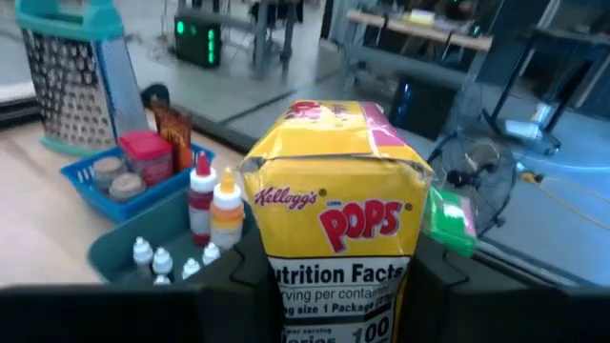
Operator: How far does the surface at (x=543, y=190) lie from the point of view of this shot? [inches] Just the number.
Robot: 90.7
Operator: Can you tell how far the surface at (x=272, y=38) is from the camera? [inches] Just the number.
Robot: 143.5
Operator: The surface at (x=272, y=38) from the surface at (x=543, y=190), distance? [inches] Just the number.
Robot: 120.8
